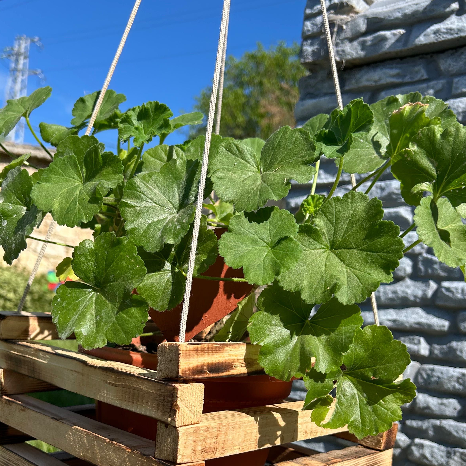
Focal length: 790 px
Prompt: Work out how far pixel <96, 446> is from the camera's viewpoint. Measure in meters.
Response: 0.695

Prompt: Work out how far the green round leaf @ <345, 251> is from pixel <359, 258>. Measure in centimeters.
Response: 1.5

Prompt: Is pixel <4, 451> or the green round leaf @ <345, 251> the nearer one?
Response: green round leaf @ <345, 251>

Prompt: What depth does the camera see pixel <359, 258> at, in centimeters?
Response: 64.1

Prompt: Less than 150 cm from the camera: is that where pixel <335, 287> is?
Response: Yes

